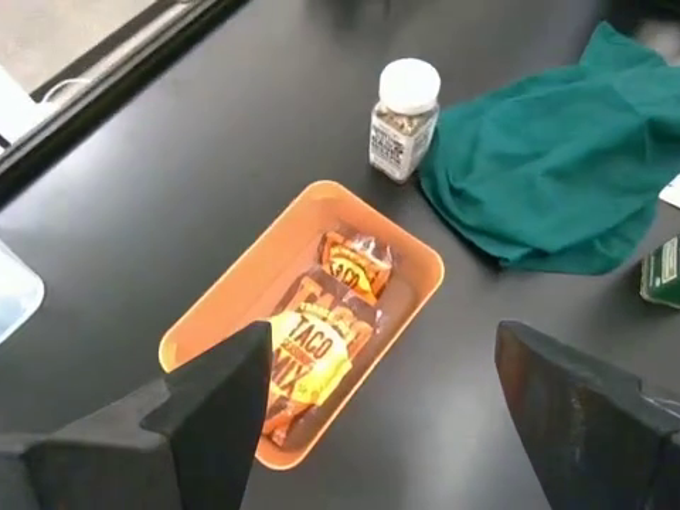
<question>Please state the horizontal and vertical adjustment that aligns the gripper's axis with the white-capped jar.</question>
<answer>1.4 in to the right, then 1.6 in up</answer>
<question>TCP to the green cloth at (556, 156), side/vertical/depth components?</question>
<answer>6.8 in to the right, then 0.2 in up, then 12.0 in forward</answer>
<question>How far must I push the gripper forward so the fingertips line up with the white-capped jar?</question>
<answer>About 10.8 in</answer>
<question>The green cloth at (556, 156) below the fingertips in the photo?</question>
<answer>No</answer>
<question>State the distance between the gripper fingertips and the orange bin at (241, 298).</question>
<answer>About 10.6 in</answer>
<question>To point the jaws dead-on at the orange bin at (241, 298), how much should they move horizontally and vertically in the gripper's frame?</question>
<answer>3.6 in to the left, then 3.8 in down</answer>
